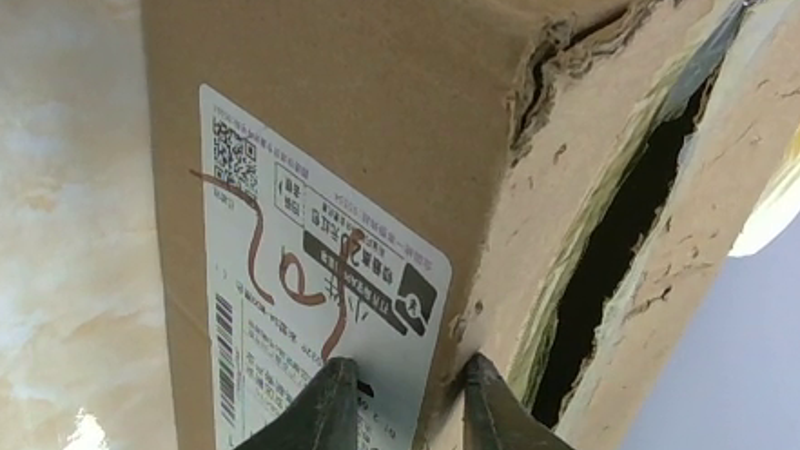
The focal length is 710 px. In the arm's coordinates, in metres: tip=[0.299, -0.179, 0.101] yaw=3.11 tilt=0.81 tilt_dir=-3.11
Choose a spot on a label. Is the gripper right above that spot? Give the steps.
Label: pixel (316, 276)
Spot straight below the gripper: (175, 190)
Offset right in the image ≈ -0.005 m (measured in the arm's xy plane; from this camera angle, the point appears right of the landing spot)
Offset up in the image ≈ 0.018 m (measured in the arm's xy plane; from this camera angle, the point appears below the landing spot)
Image right, in the arm's axes = (cos(yaw), sin(yaw)) = (cos(3.11), sin(3.11)) = (-1.000, 0.032)
Image up, in the arm's axes = (-sin(yaw), cos(yaw)) = (-0.032, -1.000)
Move = offset right · image right + offset up · image up = -0.005 · (-1.000, 0.032) + 0.018 · (-0.032, -1.000) = (0.004, -0.018) m
Goal = tip + move = (0.299, -0.179) + (0.004, -0.018) = (0.303, -0.197) m
Length of the move = √(0.004² + (-0.018)²) = 0.018 m
Lined up (within 0.02 m)? 0.018 < 0.02, so yes
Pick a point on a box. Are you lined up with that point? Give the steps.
Box: pixel (458, 77)
Spot straight below the gripper: (175, 190)
Offset right in the image ≈ 0.007 m
Offset up in the image ≈ 0.069 m
Image right, in the arm's axes = (cos(yaw), sin(yaw)) = (cos(3.11), sin(3.11)) = (-1.000, 0.032)
Image up, in the arm's axes = (-sin(yaw), cos(yaw)) = (-0.032, -1.000)
Move = offset right · image right + offset up · image up = 0.007 · (-1.000, 0.032) + 0.069 · (-0.032, -1.000) = (-0.009, -0.069) m
Goal = tip + move = (0.299, -0.179) + (-0.009, -0.069) = (0.290, -0.248) m
Length of the move = √((-0.009)² + (-0.069)²) = 0.070 m
Lined up (within 0.02 m)? 0.070 ≥ 0.02, so no
